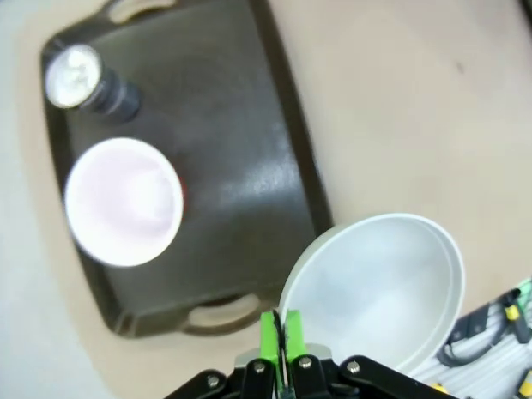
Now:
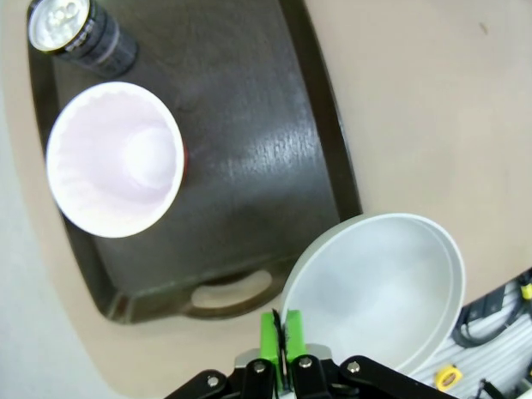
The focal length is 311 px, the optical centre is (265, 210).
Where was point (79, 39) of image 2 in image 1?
[90, 99]
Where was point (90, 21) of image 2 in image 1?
[101, 82]
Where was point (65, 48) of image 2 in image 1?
[79, 106]
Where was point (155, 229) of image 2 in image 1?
[157, 257]
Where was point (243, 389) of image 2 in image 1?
on the gripper
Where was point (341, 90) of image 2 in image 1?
[321, 134]
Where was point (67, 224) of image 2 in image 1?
[80, 252]
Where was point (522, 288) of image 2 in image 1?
[506, 310]
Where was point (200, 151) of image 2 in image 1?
[196, 190]
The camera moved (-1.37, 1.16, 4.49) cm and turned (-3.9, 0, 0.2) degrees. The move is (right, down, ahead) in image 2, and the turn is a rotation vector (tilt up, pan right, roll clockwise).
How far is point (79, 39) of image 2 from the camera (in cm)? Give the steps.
Match in image 1: (90, 99)
Lens distortion: too large to triangulate
Depth ≈ 16.5 cm
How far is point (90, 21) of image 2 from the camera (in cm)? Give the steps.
Match in image 1: (101, 82)
Lens distortion: too large to triangulate
Depth ≈ 16.3 cm
